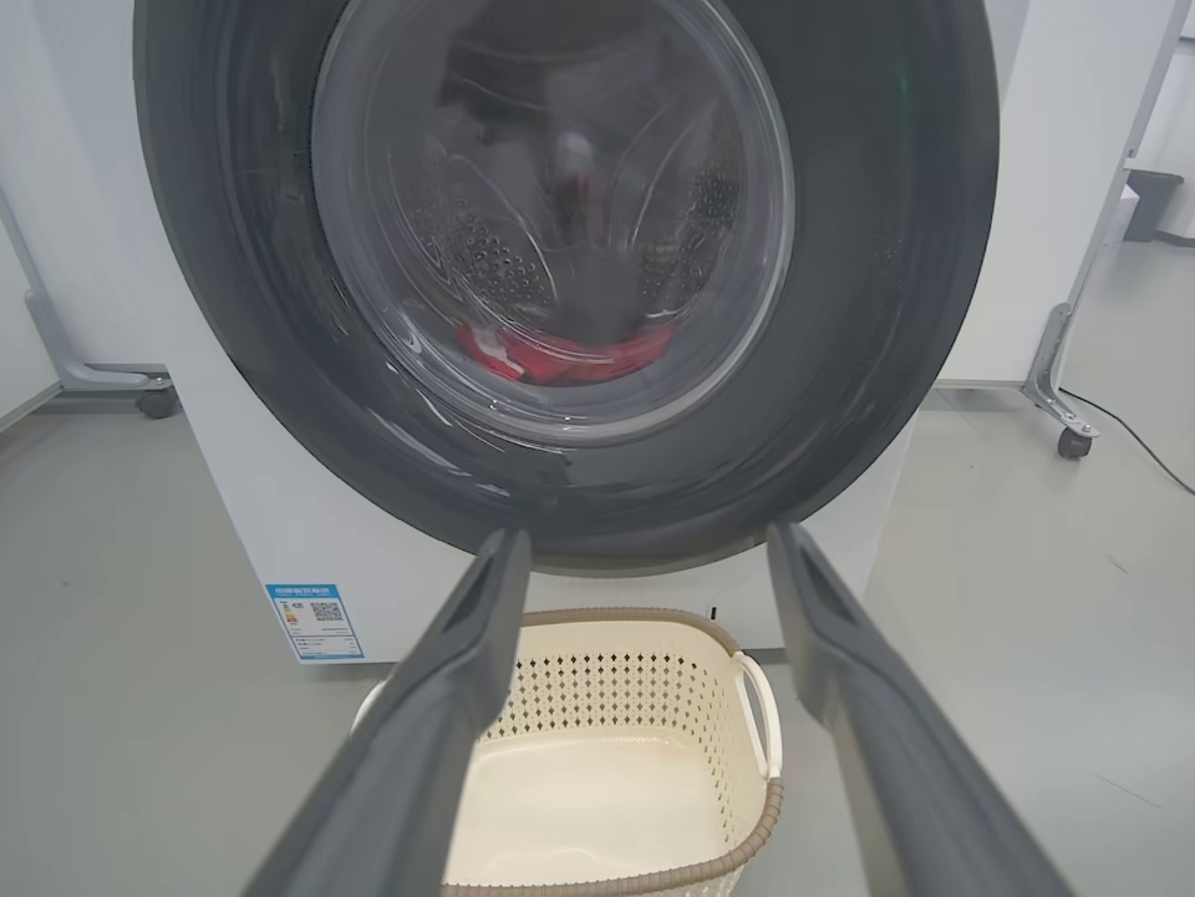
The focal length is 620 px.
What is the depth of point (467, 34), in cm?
36.6
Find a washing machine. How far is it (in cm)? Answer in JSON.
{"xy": [574, 232], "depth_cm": 45.4}
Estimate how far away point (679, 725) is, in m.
0.548
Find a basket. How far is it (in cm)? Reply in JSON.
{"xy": [624, 774], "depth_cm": 53.1}
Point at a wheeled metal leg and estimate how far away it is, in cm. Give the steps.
Pixel: (1040, 390)
Edges: (1044, 331), (1069, 458)
Size in pixels = sqrt((1069 - 1044)^2 + (458 - 331)^2) = 129 px
Actual size: about 22.9 cm
Depth = focal length * actual size / size in pixels = 620 * 22.9 / 129 = 110.1 cm
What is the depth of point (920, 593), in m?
0.743
